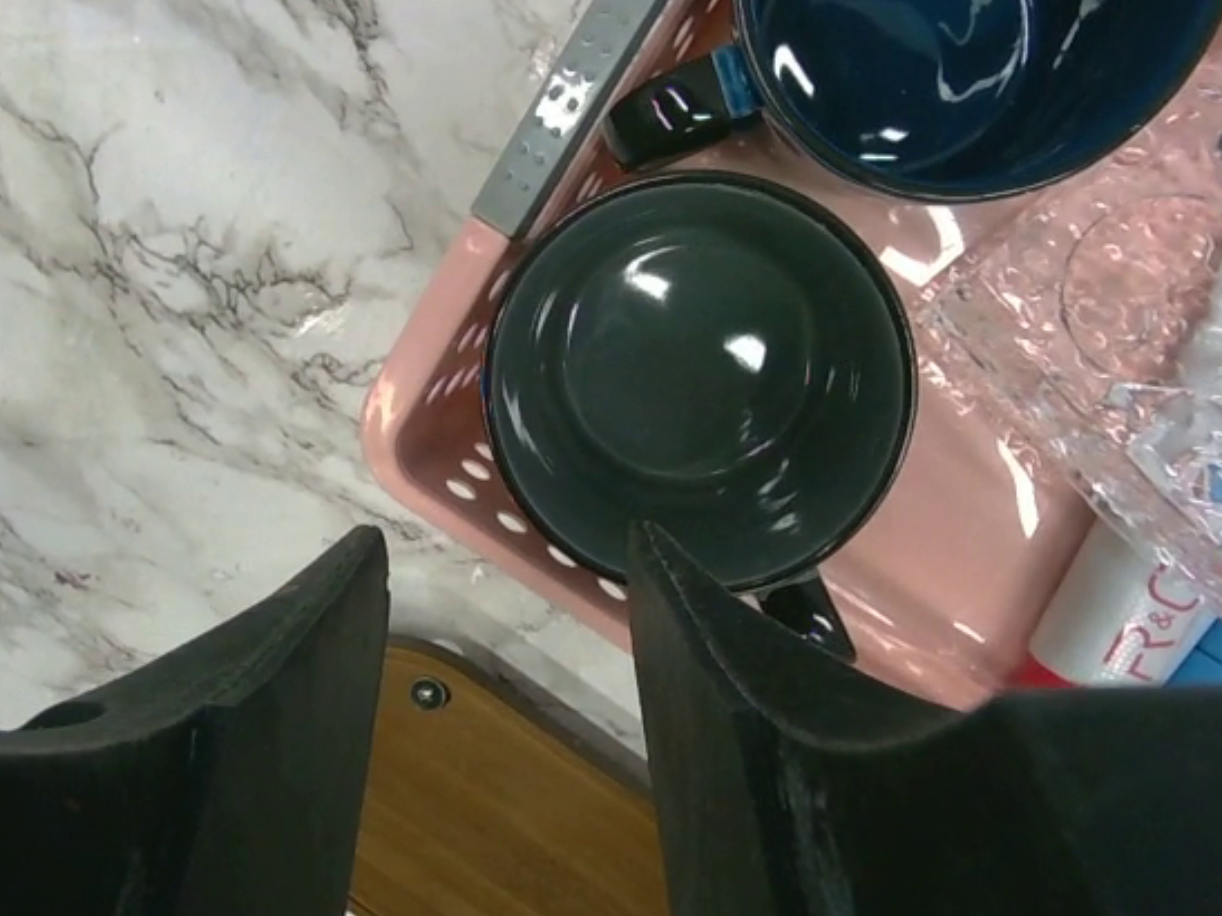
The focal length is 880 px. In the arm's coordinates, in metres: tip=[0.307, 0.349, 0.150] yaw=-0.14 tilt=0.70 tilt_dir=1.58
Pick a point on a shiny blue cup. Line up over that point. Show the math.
Shiny blue cup: at (959, 21)
Spot straight below the gripper: (541, 478)
Gap right in the picture ≈ 0.104 m
Gap up in the picture ≈ 0.109 m
Picture right, in the arm's axes = (cos(yaw), sin(yaw)) = (cos(-0.14), sin(-0.14)) = (0.990, -0.140)
Picture up, in the arm's axes = (-sin(yaw), cos(yaw)) = (0.140, 0.990)
Move = gap right × picture right + gap up × picture up = 0.104 × (0.990, -0.140) + 0.109 × (0.140, 0.990) = (0.118, 0.093) m
Goal = tip + move = (0.307, 0.349) + (0.118, 0.093) = (0.425, 0.442) m
Distance to move = √(0.118² + 0.093²) = 0.150 m
Lined up already (within 0.02 m)? 0.150 ≥ 0.02, so no
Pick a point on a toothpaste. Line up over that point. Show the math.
Toothpaste: at (1129, 617)
Spot straight below the gripper: (541, 478)
Gap right in the picture ≈ 0.155 m
Gap up in the picture ≈ -0.052 m
Picture right, in the arm's axes = (cos(yaw), sin(yaw)) = (cos(-0.14), sin(-0.14)) = (0.990, -0.140)
Picture up, in the arm's axes = (-sin(yaw), cos(yaw)) = (0.140, 0.990)
Move = gap right × picture right + gap up × picture up = 0.155 × (0.990, -0.140) + (-0.052) × (0.140, 0.990) = (0.146, -0.073) m
Goal = tip + move = (0.307, 0.349) + (0.146, -0.073) = (0.453, 0.276) m
Distance to move = √(0.146² + (-0.073)²) = 0.163 m
Lined up already (within 0.02 m)? 0.163 ≥ 0.02, so no
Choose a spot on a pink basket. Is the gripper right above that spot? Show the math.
Pink basket: at (418, 430)
Spot straight below the gripper: (541, 478)
Gap right in the picture ≈ -0.031 m
Gap up in the picture ≈ 0.008 m
Picture right, in the arm's axes = (cos(yaw), sin(yaw)) = (cos(-0.14), sin(-0.14)) = (0.990, -0.140)
Picture up, in the arm's axes = (-sin(yaw), cos(yaw)) = (0.140, 0.990)
Move = gap right × picture right + gap up × picture up = -0.031 × (0.990, -0.140) + 0.008 × (0.140, 0.990) = (-0.030, 0.012) m
Goal = tip + move = (0.307, 0.349) + (-0.030, 0.012) = (0.277, 0.361) m
Distance to move = √((-0.030)² + 0.012²) = 0.032 m
Lined up (within 0.02 m)? 0.032 ≥ 0.02, so no
